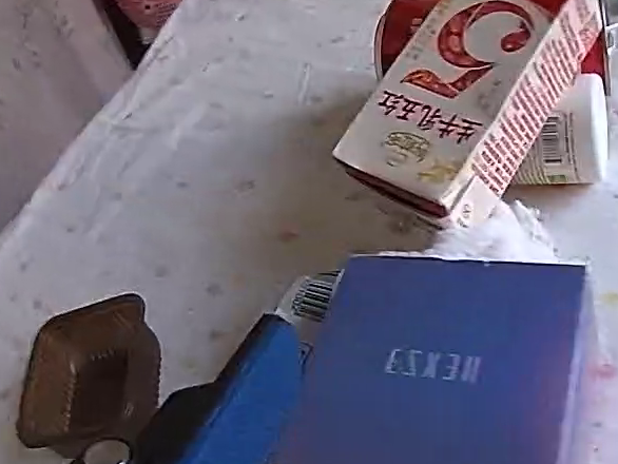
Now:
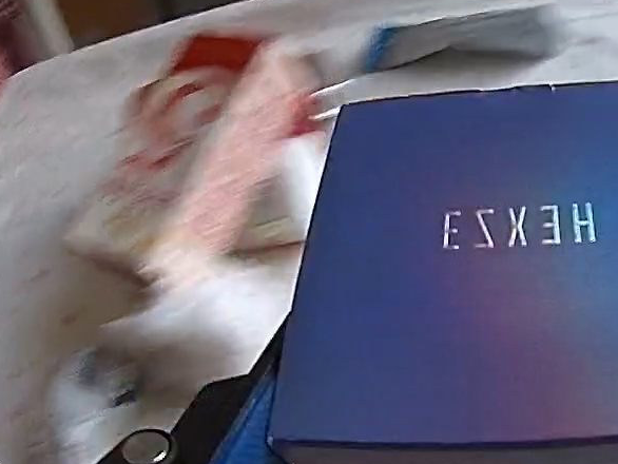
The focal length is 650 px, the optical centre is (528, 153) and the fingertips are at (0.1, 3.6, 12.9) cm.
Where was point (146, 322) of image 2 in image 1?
[437, 257]
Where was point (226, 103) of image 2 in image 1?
[542, 31]
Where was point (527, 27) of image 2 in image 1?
out of view
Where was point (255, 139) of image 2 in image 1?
[556, 72]
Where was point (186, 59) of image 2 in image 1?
out of view
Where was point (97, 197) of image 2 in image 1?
[363, 115]
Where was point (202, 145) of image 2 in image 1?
[510, 73]
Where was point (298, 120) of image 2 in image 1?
[594, 57]
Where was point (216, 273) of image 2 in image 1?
[500, 210]
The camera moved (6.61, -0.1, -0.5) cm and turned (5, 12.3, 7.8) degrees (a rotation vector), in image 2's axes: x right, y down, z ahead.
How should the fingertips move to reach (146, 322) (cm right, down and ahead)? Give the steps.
Same point in image 1: (437, 257)
Lens distortion: too large to triangulate
Estimated depth: about 19.5 cm
Right of the camera: about -13.5 cm
Down from the camera: about 5.9 cm
Offset = (right, down, depth) - fingertips = (-13.5, 5.9, 19.5) - (0.1, 3.6, 12.9) = (-13.6, 2.3, 6.6) cm
Between the fingers? no
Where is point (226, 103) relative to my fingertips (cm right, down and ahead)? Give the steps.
Same point in image 1: (542, 31)
Lens distortion: too large to triangulate
Estimated depth: about 23.5 cm
Right of the camera: about -11.8 cm
Down from the camera: about -2.0 cm
Offset = (right, down, depth) - fingertips = (-11.8, -2.0, 23.5) - (0.1, 3.6, 12.9) = (-11.9, -5.6, 10.6) cm
Between the fingers? no
